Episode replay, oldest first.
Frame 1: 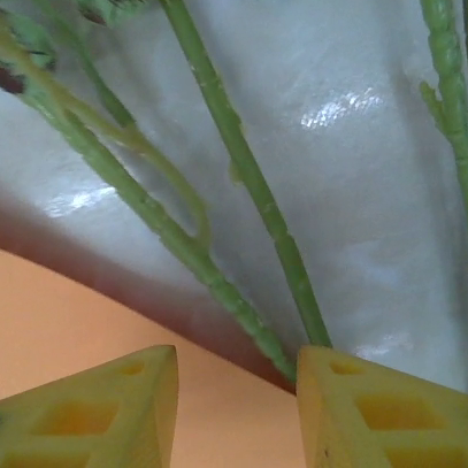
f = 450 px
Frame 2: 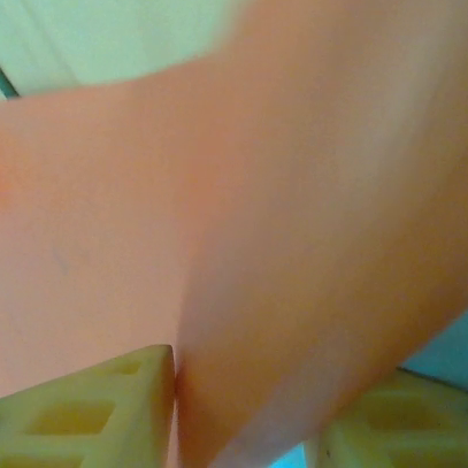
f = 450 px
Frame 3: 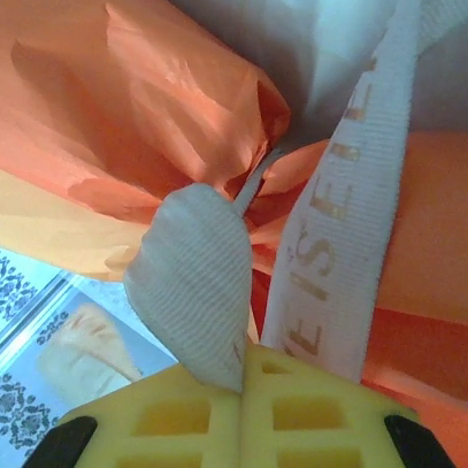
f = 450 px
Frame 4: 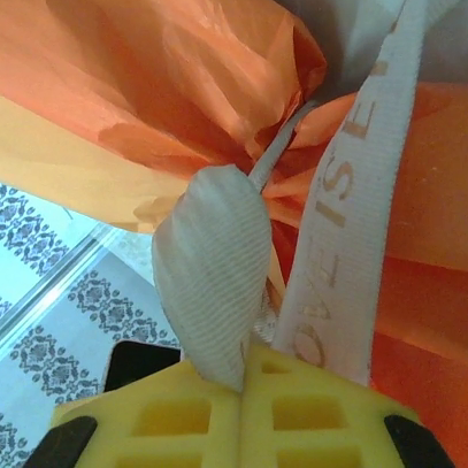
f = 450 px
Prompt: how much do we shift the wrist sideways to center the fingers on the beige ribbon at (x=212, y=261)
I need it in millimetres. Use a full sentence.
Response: Seen from the wrist camera, the beige ribbon at (x=212, y=261) is offset from the fingertips by 4 millimetres left.

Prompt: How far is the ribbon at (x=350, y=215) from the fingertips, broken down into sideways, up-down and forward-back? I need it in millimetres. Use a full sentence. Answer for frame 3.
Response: For the tool tip to get to the ribbon at (x=350, y=215), move it 22 millimetres right, 30 millimetres up and 11 millimetres forward.

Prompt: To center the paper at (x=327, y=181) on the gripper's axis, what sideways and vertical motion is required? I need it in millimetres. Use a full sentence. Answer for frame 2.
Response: Lining up the fingers on the paper at (x=327, y=181) means moving them 14 millimetres right and 43 millimetres up.

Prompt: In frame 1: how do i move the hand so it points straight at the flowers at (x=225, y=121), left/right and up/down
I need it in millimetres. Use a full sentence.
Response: In the plane at right angles to the fingers, the tool must move to align with the flowers at (x=225, y=121) by 3 millimetres left and 41 millimetres up.

